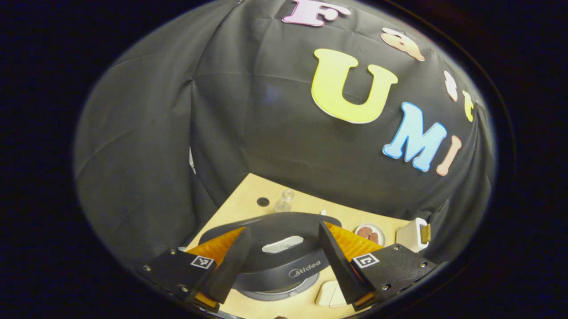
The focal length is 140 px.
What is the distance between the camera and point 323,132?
0.553 meters

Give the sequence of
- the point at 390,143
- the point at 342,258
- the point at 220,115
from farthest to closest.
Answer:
the point at 220,115 > the point at 390,143 > the point at 342,258

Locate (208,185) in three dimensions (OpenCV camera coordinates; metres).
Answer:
(-0.528, 0.169, 0.868)

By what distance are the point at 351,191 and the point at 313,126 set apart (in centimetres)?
44.0

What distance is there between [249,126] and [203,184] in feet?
1.928

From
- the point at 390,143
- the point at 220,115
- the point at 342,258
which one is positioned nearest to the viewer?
the point at 342,258

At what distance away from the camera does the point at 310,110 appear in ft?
1.683

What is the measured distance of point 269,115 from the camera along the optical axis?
22.19 inches

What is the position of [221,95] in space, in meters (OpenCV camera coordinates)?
(-0.286, -0.352, 0.523)

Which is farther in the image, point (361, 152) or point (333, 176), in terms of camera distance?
point (333, 176)

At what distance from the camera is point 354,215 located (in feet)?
2.143

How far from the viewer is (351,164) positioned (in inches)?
23.74

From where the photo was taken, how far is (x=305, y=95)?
48.3 cm

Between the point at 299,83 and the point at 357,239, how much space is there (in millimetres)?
559

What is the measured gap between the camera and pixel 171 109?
0.440 metres

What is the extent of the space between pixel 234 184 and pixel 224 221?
1.226 feet

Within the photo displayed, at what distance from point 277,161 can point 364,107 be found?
0.479 metres

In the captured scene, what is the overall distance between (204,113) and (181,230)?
0.864 m

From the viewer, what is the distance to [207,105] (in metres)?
0.559

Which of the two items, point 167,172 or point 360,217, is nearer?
point 167,172

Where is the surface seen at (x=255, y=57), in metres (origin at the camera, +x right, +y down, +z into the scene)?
(-0.121, -0.502, 0.423)

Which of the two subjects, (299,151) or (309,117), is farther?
(299,151)

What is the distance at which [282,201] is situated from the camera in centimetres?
45.9
